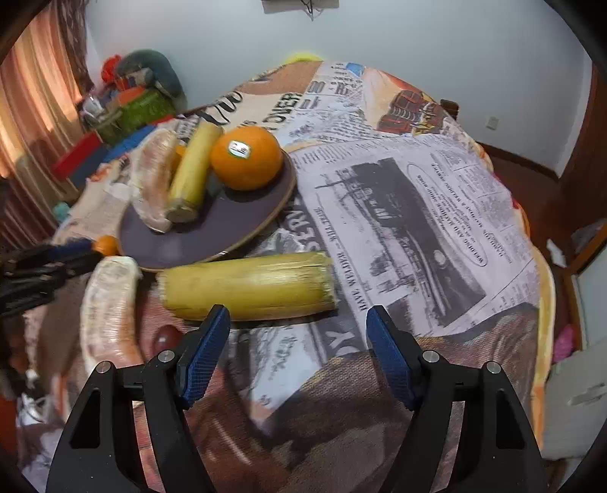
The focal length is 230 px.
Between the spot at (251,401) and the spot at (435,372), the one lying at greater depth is the spot at (251,401).
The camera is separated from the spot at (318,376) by 11 centimetres.
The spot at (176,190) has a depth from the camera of 18 centimetres.
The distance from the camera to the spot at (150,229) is 20 centimetres.
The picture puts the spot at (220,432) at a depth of 9 centimetres.
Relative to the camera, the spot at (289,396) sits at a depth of 11 centimetres.
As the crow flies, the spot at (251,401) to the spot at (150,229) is 19 centimetres.
